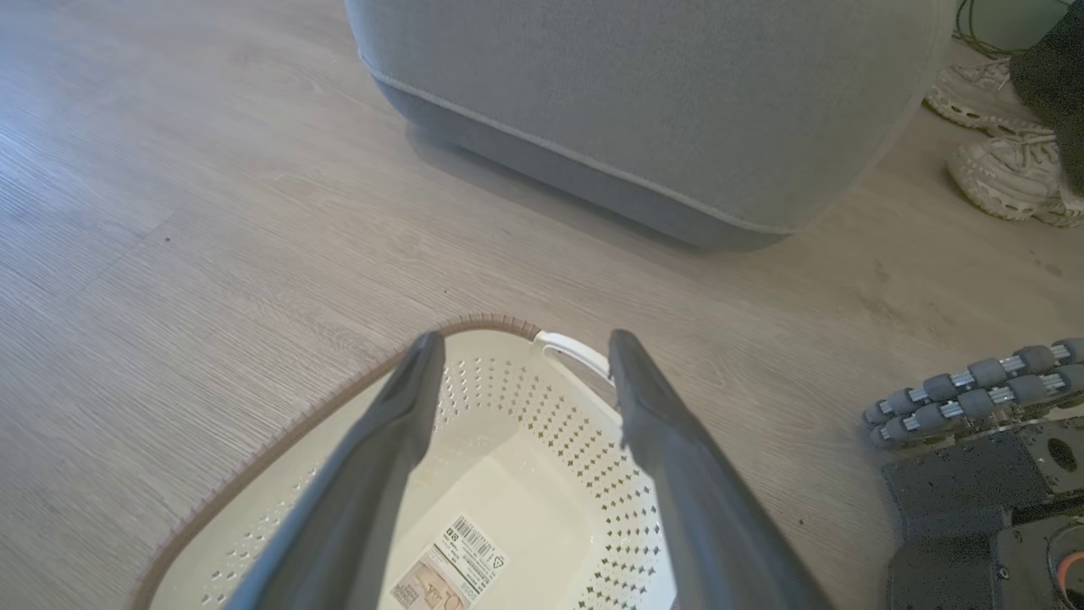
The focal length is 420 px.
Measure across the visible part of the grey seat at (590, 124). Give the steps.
Actual span ≈ 52.3 cm
Endpoints: (417, 124), (902, 124)
Span in the image = 902 - 417 = 485 px
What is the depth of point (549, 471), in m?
0.39
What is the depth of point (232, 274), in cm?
47.5
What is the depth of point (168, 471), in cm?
36.4
